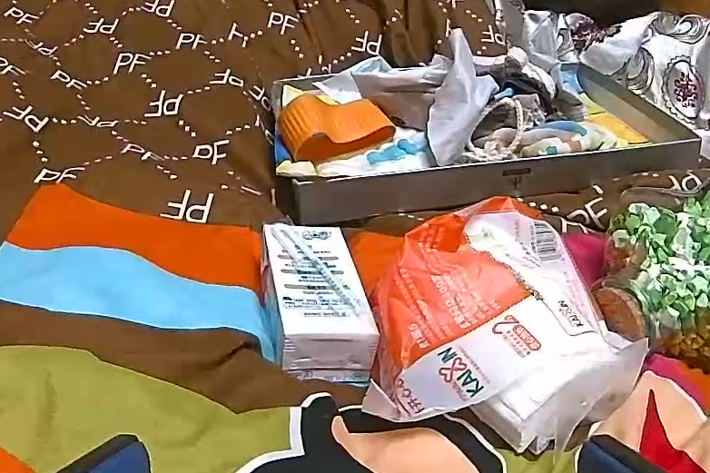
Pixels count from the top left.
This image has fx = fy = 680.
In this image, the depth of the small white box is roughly 37.9 cm.
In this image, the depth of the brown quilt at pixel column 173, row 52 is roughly 63.9 cm.
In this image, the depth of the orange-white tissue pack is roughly 33.4 cm.
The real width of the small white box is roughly 5.3 cm.
